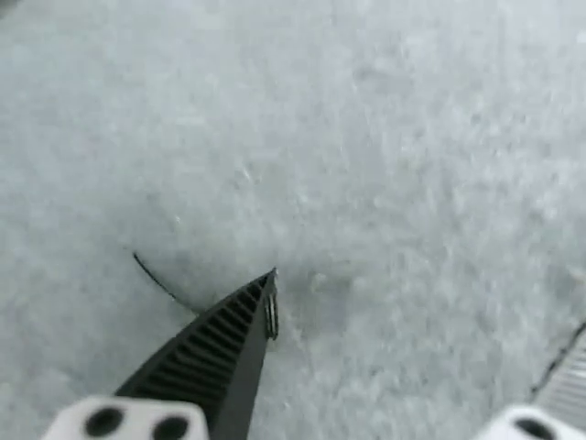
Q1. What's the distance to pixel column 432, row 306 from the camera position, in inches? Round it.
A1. Around 8in.

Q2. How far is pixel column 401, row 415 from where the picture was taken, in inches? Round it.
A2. Around 7in.

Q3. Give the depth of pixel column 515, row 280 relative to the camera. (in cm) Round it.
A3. Around 21cm.

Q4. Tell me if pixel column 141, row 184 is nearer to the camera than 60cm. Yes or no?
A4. Yes.

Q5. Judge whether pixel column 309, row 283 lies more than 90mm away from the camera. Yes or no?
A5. Yes.

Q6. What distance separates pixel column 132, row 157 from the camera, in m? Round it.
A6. Around 0.30m.

